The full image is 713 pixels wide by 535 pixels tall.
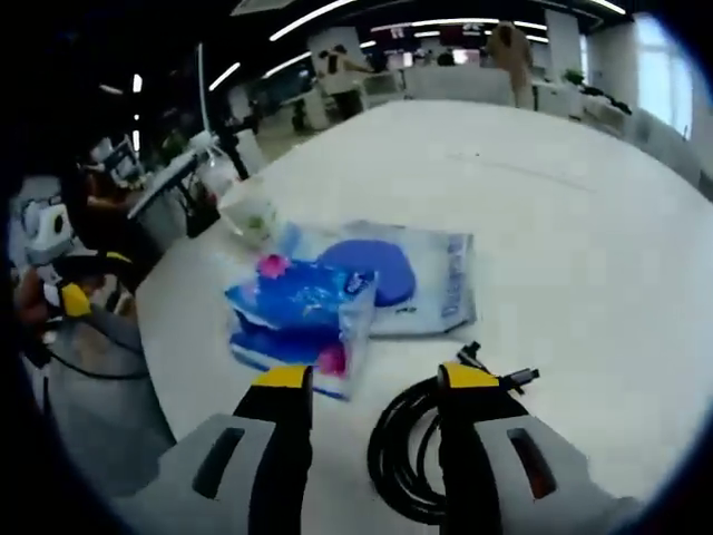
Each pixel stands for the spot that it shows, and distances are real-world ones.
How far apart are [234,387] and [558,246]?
1.151 feet

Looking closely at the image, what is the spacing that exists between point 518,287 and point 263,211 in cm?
28.6

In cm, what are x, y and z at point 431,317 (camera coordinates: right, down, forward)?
(4.9, 4.1, 16.9)

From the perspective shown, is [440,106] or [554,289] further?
[440,106]

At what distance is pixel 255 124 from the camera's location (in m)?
3.753

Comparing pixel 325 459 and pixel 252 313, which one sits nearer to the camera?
pixel 325 459

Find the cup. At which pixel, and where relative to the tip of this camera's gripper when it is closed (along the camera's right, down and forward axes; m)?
(251, 212), offset (-0.147, -0.114, 0.126)

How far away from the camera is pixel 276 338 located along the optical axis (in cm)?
17.7

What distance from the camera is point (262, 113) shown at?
3653 millimetres

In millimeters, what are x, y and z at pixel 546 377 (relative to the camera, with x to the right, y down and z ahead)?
(131, 84, 119)

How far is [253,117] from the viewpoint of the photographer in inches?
144.25

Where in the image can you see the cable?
[390,440]

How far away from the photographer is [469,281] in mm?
166

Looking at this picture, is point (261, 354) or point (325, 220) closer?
point (261, 354)

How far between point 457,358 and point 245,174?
0.696 metres

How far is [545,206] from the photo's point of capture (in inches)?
9.32

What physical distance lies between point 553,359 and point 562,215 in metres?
0.194

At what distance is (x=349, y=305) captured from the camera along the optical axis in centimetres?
15.2

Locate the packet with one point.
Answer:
[345,297]

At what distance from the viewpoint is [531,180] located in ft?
0.921
